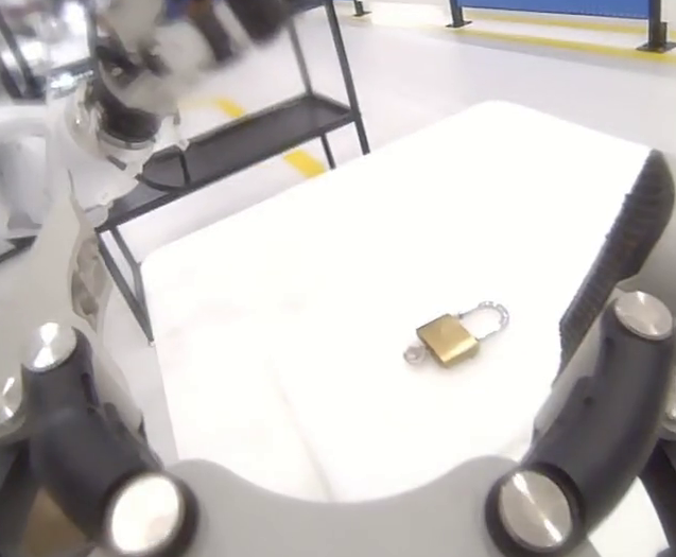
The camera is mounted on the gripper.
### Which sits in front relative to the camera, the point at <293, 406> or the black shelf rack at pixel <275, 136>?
The point at <293, 406> is nearer the lens.

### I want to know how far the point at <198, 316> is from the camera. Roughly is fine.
Roughly 57 centimetres from the viewpoint.

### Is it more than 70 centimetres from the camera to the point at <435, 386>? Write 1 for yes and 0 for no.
0

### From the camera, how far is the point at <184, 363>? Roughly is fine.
52 centimetres from the camera.

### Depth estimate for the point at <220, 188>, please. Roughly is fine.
Its depth is about 236 centimetres.

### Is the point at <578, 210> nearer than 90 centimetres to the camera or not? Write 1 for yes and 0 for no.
1

